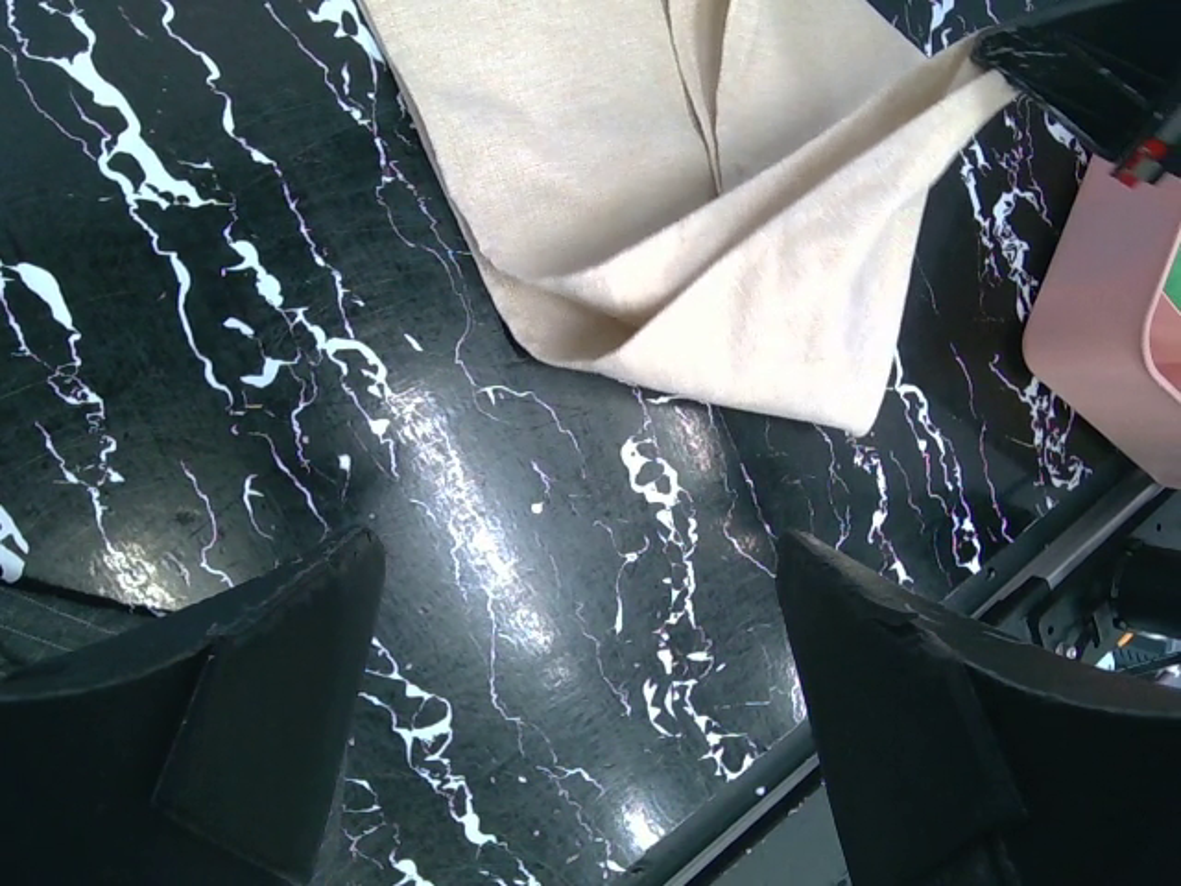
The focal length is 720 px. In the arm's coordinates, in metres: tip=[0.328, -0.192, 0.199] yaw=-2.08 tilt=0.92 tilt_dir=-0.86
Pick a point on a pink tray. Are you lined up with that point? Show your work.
Pink tray: pixel (1104, 327)
Going straight down, the gripper lands at: (409, 483)
Offset right in the image ~ 0.395 m
Offset up in the image ~ 0.092 m
Image right, in the arm's axes = (cos(yaw), sin(yaw)) = (cos(-2.08), sin(-2.08)) = (-0.487, -0.873)
Image up, in the arm's axes = (-sin(yaw), cos(yaw)) = (0.873, -0.487)
Move = offset right * image right + offset up * image up = 0.395 * (-0.487, -0.873) + 0.092 * (0.873, -0.487) = (-0.112, -0.390) m
Target = tip + move = (0.328, -0.192) + (-0.112, -0.390) = (0.216, -0.582) m
Distance to move = sqrt((-0.112)**2 + (-0.390)**2) = 0.406 m
Lined up (within 0.02 m)? 0.406 >= 0.02, so no
